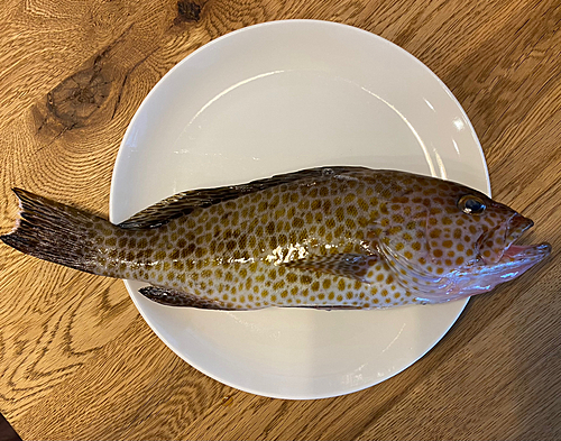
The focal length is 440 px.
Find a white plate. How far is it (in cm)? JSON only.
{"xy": [275, 135], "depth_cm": 32.1}
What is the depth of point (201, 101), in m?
0.32
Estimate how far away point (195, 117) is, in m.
0.32
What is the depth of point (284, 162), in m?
0.32
